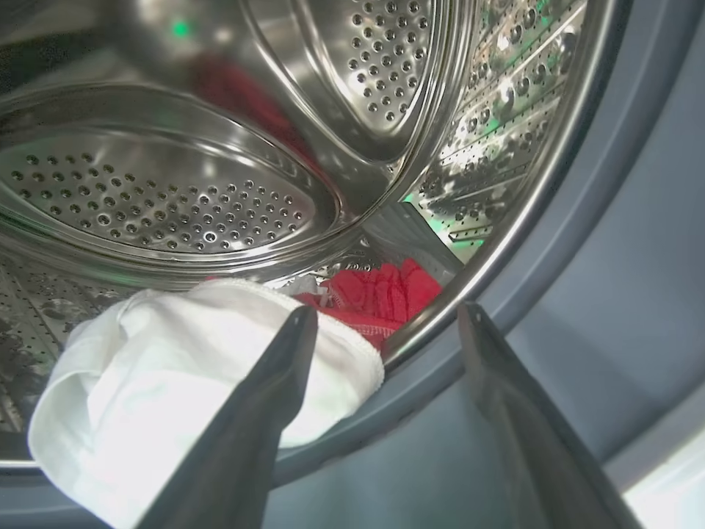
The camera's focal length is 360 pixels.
Prompt: Is the spot at <25, 34> more in the foreground than the spot at <96, 154>?
Response: yep

Prompt: depth of the spot at <106, 123>
Report lengths in m. Digits only.
Response: 0.343

Prompt: Which is more close to camera, the spot at <71, 26> or the spot at <134, 146>?
Response: spot at <71, 26>

Prompt: which one is more distant the spot at <113, 133> or the spot at <86, 28>
Response: spot at <113, 133>

Prompt: need distance the spot at <25, 34> to the spot at <71, 26>
Report lengths in m. Digits only.
Response: 0.031

